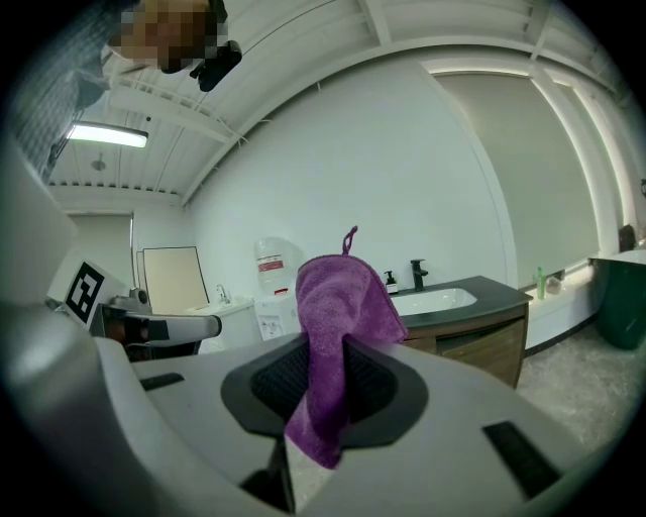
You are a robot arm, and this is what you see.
**Estimate how far from the lens the cloth seen at (334, 333) is.**
The estimated depth of the cloth seen at (334, 333) from the camera is 3.8 inches.

**From the camera, how far is the spot at pixel (311, 137)?**
From the viewpoint of this photo, the spot at pixel (311, 137) is 46.0 inches away.

**Measure how far the cloth seen at (334, 333) and the spot at pixel (265, 211) are from each other.**
The 3D distance between the cloth seen at (334, 333) and the spot at pixel (265, 211) comes to 62.0 inches.

**Kindly provide the distance between the spot at pixel (316, 166) and the spot at pixel (454, 337).**
Taking depth into account, the spot at pixel (316, 166) and the spot at pixel (454, 337) are 55.8 inches apart.

**How far is the spot at pixel (221, 206) away from the spot at pixel (432, 169)?**
The distance of the spot at pixel (221, 206) from the spot at pixel (432, 169) is about 95.4 inches.

**Camera-to-spot at pixel (265, 211) range?**
Looking through the camera, the spot at pixel (265, 211) is about 57.2 inches away.

